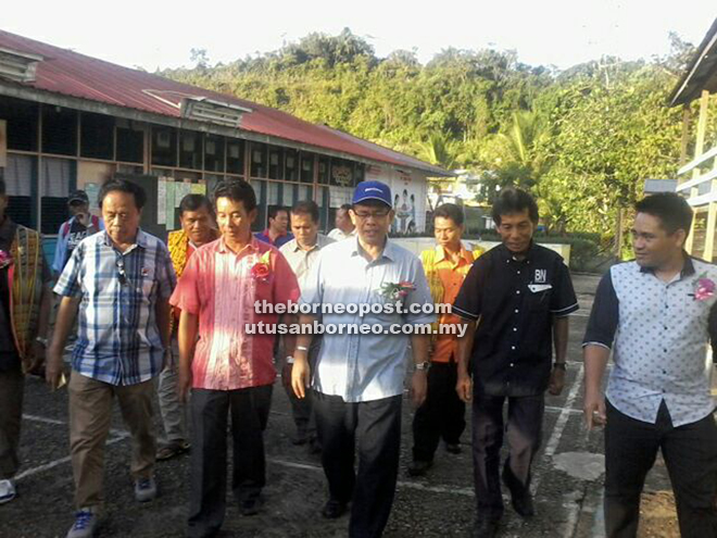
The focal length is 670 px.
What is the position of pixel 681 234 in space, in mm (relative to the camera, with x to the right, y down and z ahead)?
(1370, -147, 2824)

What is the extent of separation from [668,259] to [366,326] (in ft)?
4.66

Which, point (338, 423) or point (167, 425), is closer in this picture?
point (338, 423)

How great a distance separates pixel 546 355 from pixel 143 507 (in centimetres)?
240

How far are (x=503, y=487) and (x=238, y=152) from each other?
33.4ft

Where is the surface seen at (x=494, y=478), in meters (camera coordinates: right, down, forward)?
(0.73, 1.13, 3.58)

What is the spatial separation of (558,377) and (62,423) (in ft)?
12.2

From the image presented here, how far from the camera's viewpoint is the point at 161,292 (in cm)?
374

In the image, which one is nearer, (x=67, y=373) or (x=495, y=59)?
(x=67, y=373)

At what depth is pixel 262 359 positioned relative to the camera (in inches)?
139

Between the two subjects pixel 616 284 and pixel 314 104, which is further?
pixel 314 104

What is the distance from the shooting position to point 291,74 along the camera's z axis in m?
57.4

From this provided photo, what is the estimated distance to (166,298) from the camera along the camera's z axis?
12.3 ft

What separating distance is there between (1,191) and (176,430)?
6.12ft

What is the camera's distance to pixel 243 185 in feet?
11.8

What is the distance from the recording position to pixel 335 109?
157 feet

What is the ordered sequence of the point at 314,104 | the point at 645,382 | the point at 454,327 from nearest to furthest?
1. the point at 645,382
2. the point at 454,327
3. the point at 314,104

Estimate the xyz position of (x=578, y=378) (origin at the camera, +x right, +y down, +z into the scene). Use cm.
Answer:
(238, 119, 721)

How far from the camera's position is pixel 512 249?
362 cm

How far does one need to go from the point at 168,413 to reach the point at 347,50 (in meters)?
62.0

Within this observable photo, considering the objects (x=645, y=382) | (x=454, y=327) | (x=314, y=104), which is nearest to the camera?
(x=645, y=382)

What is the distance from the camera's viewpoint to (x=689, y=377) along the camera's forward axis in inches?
111

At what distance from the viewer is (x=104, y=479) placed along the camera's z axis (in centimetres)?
409
